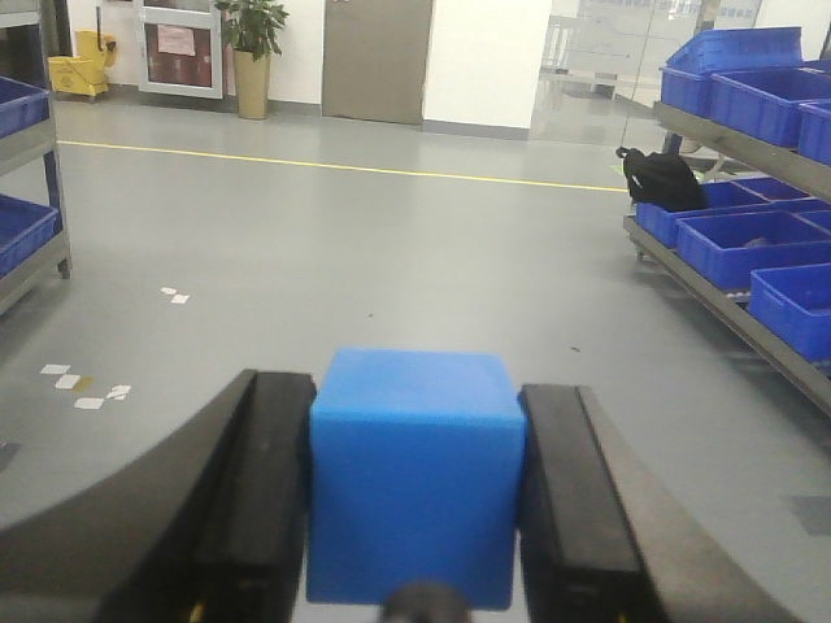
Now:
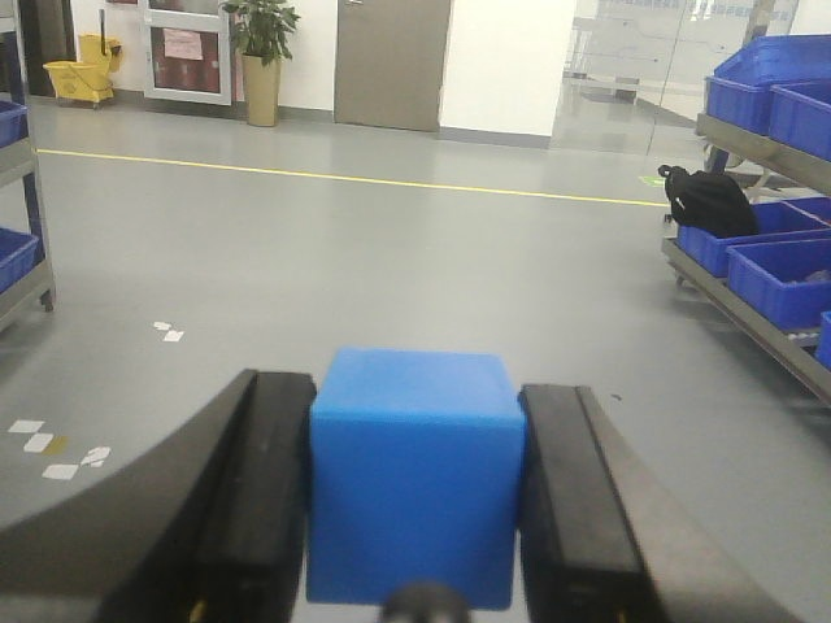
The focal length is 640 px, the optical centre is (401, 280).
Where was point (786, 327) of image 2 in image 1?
[725, 287]
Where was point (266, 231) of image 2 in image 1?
[260, 212]
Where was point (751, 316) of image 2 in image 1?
[696, 279]
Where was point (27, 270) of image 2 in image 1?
[48, 239]
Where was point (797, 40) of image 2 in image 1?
[738, 33]
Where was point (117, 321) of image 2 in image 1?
[128, 286]
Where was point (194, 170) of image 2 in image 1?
[190, 158]
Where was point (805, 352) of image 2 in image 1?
[740, 308]
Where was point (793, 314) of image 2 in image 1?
[732, 276]
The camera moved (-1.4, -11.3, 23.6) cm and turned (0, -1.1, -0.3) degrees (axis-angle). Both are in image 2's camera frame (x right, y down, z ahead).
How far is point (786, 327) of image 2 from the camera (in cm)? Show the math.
Same point in image 1: (725, 287)
Lens distortion: small
Corrected for the turn = (725, 287) rotated by (0, 1.1, 0.3) degrees = (741, 289)
Disparity in x = 741 - 786 = -45 px
Pixels from centre = 741 - 401 = 340 px
Depth = (focal length × move right - pixels from centre × move ahead) / disparity = (640 × (-1.4) - 340 × 23.6) / (-45) = (-896 - 8024) / (-45) = -8920 / (-45) = 198.2 cm
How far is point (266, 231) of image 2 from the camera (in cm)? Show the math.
Same point in image 1: (260, 212)
Lens distortion: small
Corrected for the turn = (260, 212) rotated by (0, 1.1, 0.3) degrees = (273, 212)
Disparity in y = 212 - 231 = -19 px
Pixels from centre = 212 - 280 = -68 px
Depth = (focal length × move down - pixels from centre × move ahead) / disparity = (640 × (-11.3) - (-68) × 23.6) / (-19) = (-7232 - (-1604.8)) / (-19) = -5627.2 / (-19) = 296.2 cm
